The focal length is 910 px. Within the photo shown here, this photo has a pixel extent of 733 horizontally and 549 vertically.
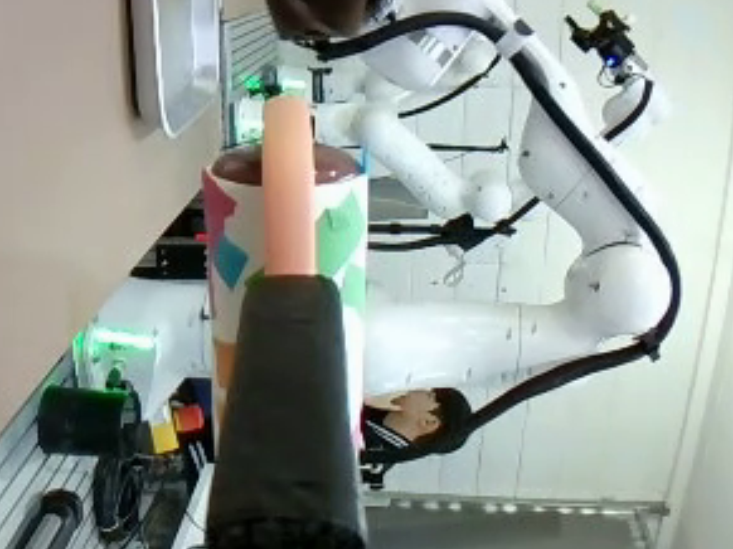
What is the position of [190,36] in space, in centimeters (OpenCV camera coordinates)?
(-19.1, -26.9, 98.8)

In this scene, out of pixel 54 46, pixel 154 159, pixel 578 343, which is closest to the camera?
pixel 54 46

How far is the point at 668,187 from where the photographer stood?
3.863 metres

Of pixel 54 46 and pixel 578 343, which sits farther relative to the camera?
pixel 578 343

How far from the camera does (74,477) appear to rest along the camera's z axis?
1046 millimetres

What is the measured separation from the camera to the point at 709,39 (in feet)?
11.931

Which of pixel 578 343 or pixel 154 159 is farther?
pixel 578 343

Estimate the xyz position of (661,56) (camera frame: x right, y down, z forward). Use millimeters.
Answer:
(1264, -923, 3686)

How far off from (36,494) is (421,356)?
46.9 cm

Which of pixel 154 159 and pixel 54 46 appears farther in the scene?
pixel 154 159

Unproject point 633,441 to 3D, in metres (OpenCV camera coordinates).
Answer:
(1.312, 0.787, 4.273)

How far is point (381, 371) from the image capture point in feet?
3.499

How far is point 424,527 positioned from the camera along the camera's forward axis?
4.351 m

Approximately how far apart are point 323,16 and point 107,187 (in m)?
0.254

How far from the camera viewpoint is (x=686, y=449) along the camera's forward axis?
4.168 meters

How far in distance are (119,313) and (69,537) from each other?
29.2cm

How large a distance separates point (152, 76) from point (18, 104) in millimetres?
256

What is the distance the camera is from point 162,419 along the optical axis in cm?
123.6

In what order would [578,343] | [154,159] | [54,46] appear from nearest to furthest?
[54,46] → [154,159] → [578,343]

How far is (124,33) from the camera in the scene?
753 millimetres

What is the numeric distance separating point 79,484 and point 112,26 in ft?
1.949

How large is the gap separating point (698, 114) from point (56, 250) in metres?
3.604

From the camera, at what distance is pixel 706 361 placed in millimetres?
4084
